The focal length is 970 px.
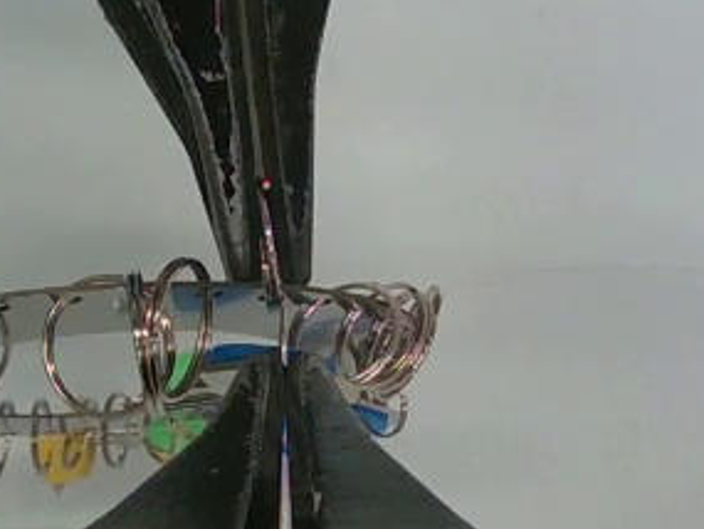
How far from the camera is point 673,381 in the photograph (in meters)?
0.598

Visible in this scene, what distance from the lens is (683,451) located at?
0.586 m

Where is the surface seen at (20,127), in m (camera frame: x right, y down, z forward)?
(-0.151, -0.062, 0.430)

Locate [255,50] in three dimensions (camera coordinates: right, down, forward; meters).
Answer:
(-0.015, -0.033, 0.146)

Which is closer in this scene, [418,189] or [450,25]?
[418,189]

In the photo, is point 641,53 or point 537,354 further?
point 641,53

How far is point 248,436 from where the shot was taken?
0.105 metres

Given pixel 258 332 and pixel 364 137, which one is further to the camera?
pixel 364 137

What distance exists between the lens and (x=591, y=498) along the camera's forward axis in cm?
54.0

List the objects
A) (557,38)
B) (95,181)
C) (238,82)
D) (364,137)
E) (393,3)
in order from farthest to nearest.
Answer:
1. (557,38)
2. (393,3)
3. (364,137)
4. (95,181)
5. (238,82)

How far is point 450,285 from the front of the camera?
53.2cm

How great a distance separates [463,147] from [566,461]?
0.610ft

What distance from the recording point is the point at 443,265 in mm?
533

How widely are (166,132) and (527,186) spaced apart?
0.745ft

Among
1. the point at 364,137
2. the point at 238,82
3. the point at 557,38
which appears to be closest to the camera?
the point at 238,82

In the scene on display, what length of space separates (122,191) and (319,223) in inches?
4.17

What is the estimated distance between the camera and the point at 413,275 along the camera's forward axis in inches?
20.51

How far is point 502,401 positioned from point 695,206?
0.226 meters

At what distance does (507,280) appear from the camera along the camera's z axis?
555 millimetres

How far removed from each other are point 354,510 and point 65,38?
415 millimetres

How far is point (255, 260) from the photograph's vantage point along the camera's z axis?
6.47 inches

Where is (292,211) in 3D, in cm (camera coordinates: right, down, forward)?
(-1.0, -0.9, 16.1)

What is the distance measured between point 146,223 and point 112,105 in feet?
0.200
